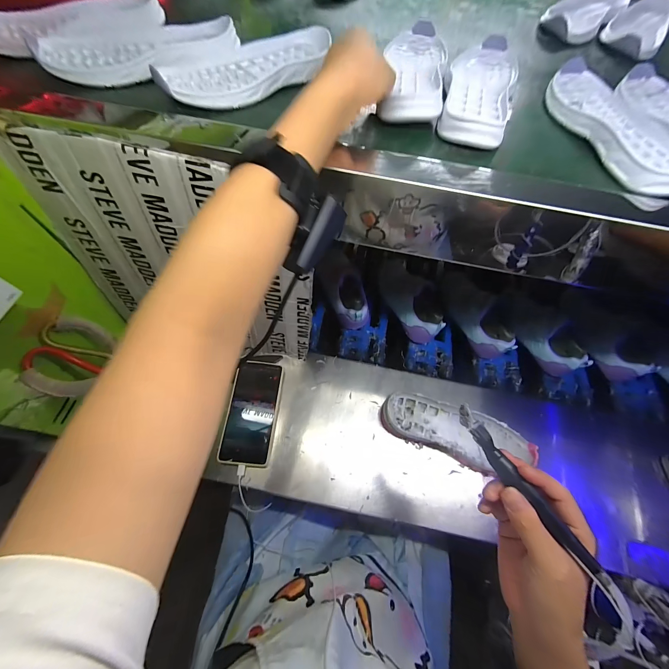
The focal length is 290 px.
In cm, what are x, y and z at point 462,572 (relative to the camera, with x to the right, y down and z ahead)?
(23.3, 43.4, 53.5)

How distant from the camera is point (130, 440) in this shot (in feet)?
0.46

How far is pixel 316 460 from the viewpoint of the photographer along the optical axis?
46.9 centimetres

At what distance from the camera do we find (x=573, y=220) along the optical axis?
27.20 inches

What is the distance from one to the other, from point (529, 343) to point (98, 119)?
87.1 cm

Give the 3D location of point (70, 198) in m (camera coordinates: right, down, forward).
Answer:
(-0.310, -0.160, 0.345)

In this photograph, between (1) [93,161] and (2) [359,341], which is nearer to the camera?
(1) [93,161]

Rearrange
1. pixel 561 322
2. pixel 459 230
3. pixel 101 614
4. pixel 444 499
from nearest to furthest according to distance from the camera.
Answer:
pixel 101 614 → pixel 444 499 → pixel 561 322 → pixel 459 230

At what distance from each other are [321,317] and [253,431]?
11.17 inches

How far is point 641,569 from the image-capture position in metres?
0.42

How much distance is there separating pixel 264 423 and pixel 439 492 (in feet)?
0.97

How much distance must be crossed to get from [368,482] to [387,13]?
2.504 feet

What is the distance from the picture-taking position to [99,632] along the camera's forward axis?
0.10 m

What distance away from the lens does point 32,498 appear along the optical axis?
122mm

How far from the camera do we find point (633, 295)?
75.2 centimetres

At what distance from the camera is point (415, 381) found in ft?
1.81

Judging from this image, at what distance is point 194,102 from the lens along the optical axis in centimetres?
31.2

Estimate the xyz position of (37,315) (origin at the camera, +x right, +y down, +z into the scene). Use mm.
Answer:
(-403, -26, 397)

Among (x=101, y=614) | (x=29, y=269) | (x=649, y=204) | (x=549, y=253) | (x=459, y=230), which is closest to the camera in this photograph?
(x=101, y=614)

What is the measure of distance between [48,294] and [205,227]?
400 millimetres

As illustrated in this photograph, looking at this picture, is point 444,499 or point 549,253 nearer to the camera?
point 444,499

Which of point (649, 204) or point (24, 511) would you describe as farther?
point (649, 204)

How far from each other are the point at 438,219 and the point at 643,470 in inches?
25.90
